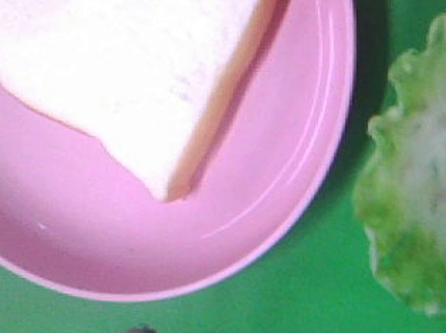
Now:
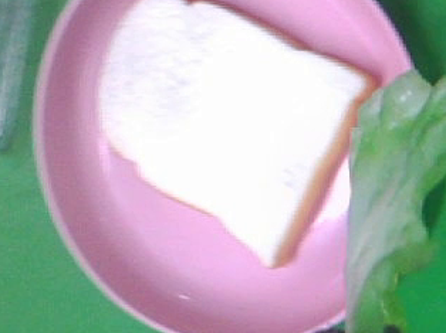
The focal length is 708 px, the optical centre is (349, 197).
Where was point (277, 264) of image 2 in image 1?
[173, 196]
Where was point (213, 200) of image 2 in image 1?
[92, 115]
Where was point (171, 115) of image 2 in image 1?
[34, 5]
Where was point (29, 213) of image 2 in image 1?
out of view
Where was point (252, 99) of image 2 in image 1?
out of view
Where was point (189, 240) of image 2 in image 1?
[70, 165]
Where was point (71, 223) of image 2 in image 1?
out of view
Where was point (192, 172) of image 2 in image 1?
[64, 78]
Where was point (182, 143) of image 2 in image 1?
[50, 42]
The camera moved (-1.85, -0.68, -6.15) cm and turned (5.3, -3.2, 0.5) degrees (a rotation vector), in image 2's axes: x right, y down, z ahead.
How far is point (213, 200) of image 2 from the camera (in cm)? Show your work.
Same point in image 1: (92, 115)
Lens distortion: small
With the camera's turn undone = (92, 115) rotated by (-5.3, 3.2, -0.5) degrees = (137, 184)
Parallax in x = 137 - 213 = -76 px
Pixels from centre = 137 - 349 = -212 px
Depth = (focal length * move right - pixels from centre * move ahead) / parallax = (708 * (-1.85) - (-212) * (-6.15)) / (-76) = (-1309.8 - 1303.8) / (-76) = -2613.6 / (-76) = 34.4 cm
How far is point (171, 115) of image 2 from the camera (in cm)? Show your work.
Same point in image 1: (34, 5)
Lens distortion: small
With the camera's turn undone = (34, 5) rotated by (-5.3, 3.2, -0.5) degrees = (85, 80)
Parallax in x = 85 - 171 = -86 px
Pixels from centre = 85 - 349 = -264 px
Depth = (focal length * move right - pixels from centre * move ahead) / parallax = (708 * (-1.85) - (-264) * (-6.15)) / (-86) = (-1309.8 - 1623.6) / (-86) = -2933.4 / (-86) = 34.1 cm
